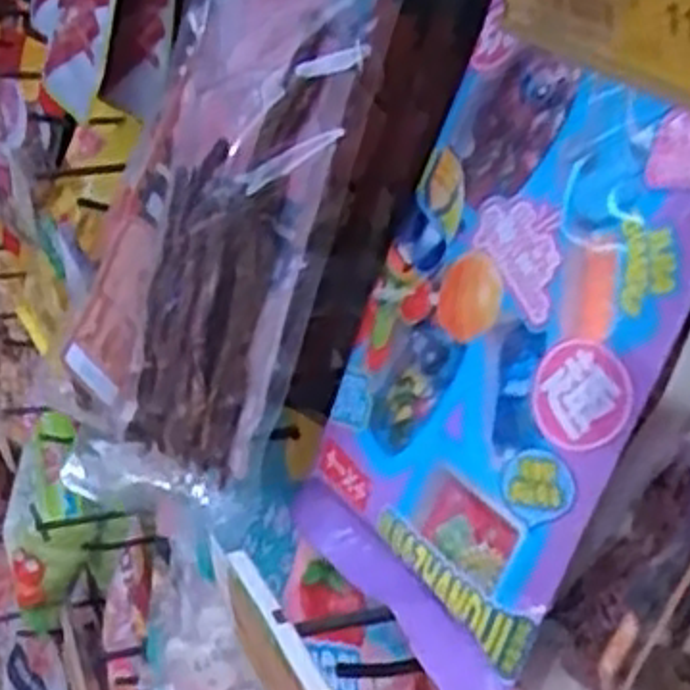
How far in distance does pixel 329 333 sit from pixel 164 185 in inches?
4.54

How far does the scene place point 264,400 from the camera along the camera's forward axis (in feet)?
1.577

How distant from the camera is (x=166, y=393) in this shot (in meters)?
0.486

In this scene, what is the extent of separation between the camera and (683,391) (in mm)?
393

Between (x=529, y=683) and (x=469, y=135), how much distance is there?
0.215 m

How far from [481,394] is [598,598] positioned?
0.270 feet

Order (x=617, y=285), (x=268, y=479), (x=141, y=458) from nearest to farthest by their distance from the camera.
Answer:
(x=617, y=285)
(x=141, y=458)
(x=268, y=479)

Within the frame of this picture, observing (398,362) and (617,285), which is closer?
(617,285)

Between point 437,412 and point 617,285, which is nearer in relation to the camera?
point 617,285

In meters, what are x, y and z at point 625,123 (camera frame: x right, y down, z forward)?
(0.095, -0.075, 0.405)

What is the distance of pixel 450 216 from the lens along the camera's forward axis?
1.525ft

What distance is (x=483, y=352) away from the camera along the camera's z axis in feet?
1.446

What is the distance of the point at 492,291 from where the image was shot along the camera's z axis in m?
0.439

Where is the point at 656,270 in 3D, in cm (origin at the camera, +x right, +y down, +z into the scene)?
(10.1, -2.4, 38.7)

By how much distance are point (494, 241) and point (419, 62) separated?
0.106 metres

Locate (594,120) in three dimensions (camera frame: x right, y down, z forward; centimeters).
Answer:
(8.7, -7.9, 41.5)

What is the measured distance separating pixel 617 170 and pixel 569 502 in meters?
0.114

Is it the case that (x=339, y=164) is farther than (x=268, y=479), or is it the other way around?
(x=268, y=479)

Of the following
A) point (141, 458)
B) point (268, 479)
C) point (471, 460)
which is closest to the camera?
point (471, 460)

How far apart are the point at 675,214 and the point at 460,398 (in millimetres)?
107

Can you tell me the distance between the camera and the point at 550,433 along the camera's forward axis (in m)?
0.411

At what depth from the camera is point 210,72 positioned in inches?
19.53

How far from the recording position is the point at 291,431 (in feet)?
1.942
